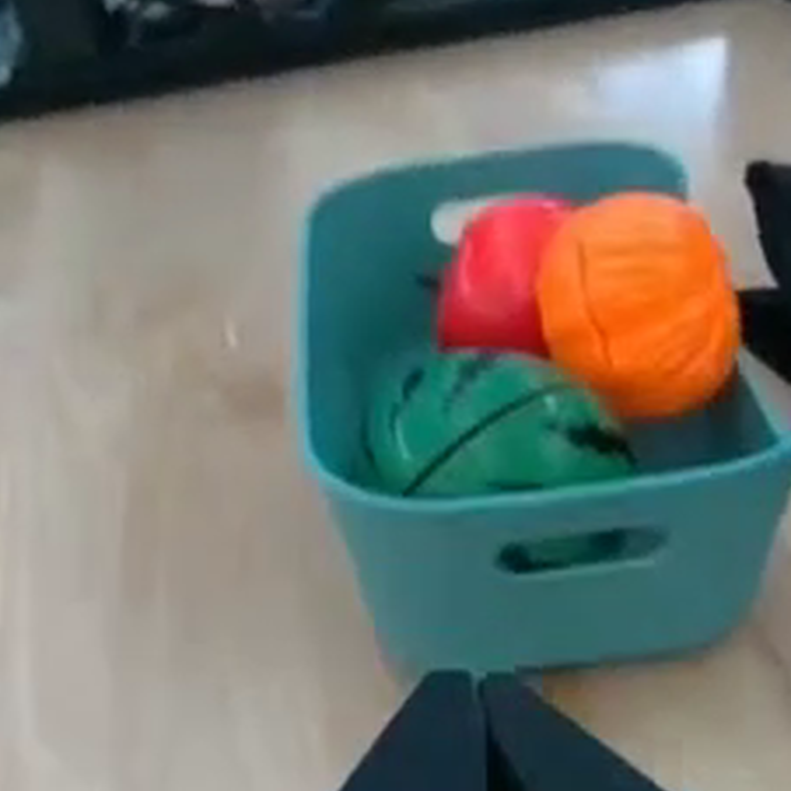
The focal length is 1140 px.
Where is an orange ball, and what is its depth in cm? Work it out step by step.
Position in the image: (635, 281)
Edges: (608, 197), (665, 413)
Size in pixels = √((665 − 608)² + (413 − 197)²) = 223 px
Actual size ≈ 5.1 cm
Distance from the camera = focal length × actual size ÷ size in pixels = 1140 × 5.1 ÷ 223 = 26.1 cm
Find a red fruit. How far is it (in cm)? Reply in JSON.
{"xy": [488, 302], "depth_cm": 28.3}
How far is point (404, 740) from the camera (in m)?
0.09
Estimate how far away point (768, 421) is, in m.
0.25
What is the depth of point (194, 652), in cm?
27.4
